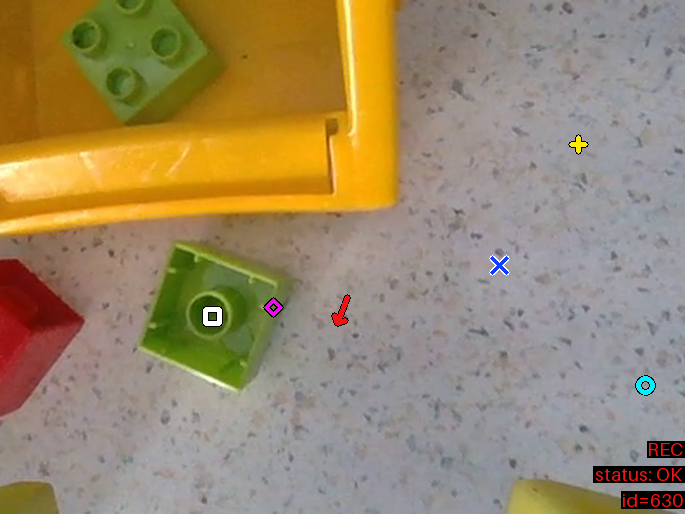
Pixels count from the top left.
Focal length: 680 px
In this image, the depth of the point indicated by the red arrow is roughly 19.7 cm.
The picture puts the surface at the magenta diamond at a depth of 17.9 cm.
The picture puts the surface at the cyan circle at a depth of 18.9 cm.
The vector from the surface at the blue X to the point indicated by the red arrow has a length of 4.8 cm.
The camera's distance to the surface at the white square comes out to 18.4 cm.
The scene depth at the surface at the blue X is 19.2 cm.
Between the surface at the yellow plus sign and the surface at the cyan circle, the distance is 6.7 cm.
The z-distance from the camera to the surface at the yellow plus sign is 19.0 cm.
